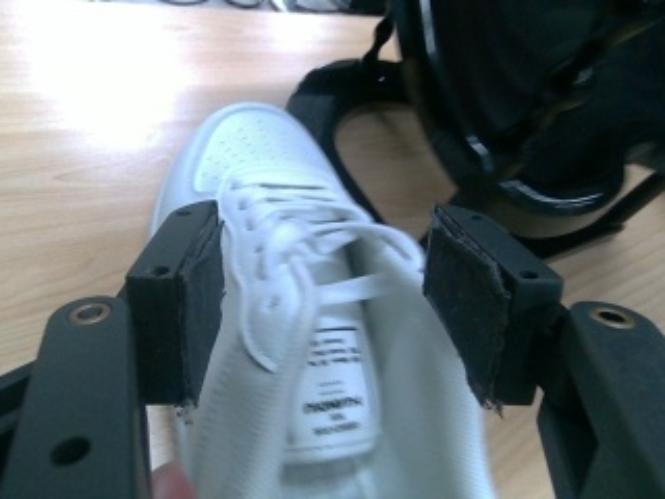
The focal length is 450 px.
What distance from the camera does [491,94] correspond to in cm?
20.2

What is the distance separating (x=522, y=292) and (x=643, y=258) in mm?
391

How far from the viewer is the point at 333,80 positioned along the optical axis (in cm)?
37.6

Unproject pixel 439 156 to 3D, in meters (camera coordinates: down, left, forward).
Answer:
(-0.039, -0.045, 0.195)

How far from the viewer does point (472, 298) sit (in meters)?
0.093

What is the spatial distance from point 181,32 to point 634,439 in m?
0.415

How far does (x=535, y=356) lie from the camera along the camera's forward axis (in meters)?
0.084

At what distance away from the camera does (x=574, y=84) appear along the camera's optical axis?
0.159m

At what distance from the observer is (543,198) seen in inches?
7.59

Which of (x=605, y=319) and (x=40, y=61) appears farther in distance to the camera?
(x=40, y=61)

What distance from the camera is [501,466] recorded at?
227 millimetres

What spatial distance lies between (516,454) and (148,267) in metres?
0.225

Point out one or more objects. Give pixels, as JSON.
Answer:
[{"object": "laces", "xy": [291, 244]}]

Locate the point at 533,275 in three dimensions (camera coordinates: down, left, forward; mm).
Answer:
(5, -35, 82)

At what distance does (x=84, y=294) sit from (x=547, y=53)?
0.261m

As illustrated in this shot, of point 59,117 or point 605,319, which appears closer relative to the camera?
point 605,319

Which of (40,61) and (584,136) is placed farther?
(40,61)

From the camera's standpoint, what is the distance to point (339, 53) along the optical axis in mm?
447
